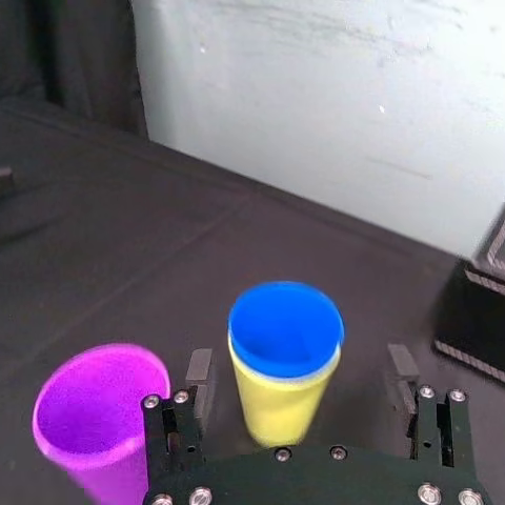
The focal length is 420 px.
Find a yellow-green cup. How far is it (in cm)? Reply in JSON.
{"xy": [286, 326], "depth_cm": 25.8}
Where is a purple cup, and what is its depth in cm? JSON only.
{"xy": [87, 415], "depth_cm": 23.3}
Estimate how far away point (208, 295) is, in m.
0.380
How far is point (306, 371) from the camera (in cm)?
20.9
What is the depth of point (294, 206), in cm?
50.4
